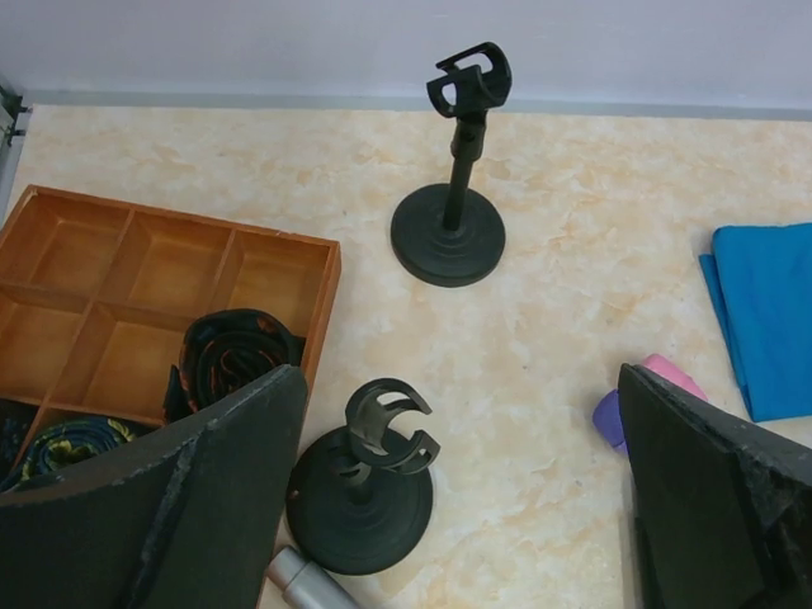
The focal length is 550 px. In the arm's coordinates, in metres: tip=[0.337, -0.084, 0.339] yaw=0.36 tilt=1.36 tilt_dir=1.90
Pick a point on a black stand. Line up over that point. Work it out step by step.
Black stand: at (359, 457)
Going straight down, the gripper lands at: (400, 515)
Gap right in the image ≈ -0.029 m
Gap up in the image ≈ 0.003 m
Image right, in the arm's axes = (cos(yaw), sin(yaw)) = (cos(0.36), sin(0.36)) = (0.936, 0.352)
Image up, in the arm's axes = (-sin(yaw), cos(yaw)) = (-0.352, 0.936)
Move = gap right × image right + gap up × image up = -0.029 × (0.936, 0.352) + 0.003 × (-0.352, 0.936) = (-0.028, -0.007) m
New position = tip + move = (0.337, -0.084) + (-0.028, -0.007) = (0.309, -0.091) m
Distance to move = √((-0.028)² + (-0.007)²) = 0.029 m
Lined up to begin with (within 0.02 m)? 0.029 ≥ 0.02, so no
